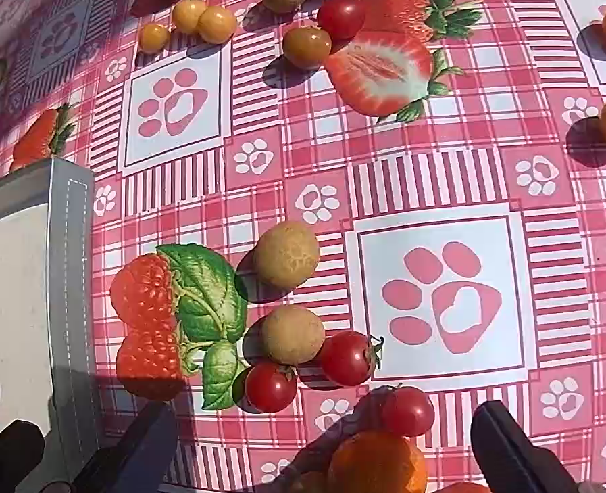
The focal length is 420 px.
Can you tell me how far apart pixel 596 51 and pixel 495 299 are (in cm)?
14.0

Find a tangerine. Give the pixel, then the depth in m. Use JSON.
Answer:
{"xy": [376, 475], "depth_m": 0.132}

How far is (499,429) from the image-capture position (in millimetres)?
86

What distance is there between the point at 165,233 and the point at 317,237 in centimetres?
8.2

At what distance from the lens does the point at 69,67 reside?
26.6 cm

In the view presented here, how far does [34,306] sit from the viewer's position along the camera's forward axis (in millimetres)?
236

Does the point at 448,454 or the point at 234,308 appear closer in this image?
the point at 448,454

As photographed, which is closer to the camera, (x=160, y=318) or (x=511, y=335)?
(x=511, y=335)

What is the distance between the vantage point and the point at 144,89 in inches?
9.14

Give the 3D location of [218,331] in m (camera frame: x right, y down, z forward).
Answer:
(-0.040, 0.040, 0.192)

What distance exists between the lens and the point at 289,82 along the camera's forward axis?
0.656 ft

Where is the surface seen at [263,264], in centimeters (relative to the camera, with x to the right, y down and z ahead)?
(-1.6, 0.7, 16.5)

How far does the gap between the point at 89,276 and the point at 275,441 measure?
14.1 cm

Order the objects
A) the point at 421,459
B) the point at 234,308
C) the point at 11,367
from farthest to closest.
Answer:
the point at 11,367, the point at 234,308, the point at 421,459

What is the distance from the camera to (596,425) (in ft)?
0.434

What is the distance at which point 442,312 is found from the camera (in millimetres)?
161

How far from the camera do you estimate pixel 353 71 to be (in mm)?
190

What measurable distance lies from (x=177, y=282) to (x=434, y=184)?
131 millimetres
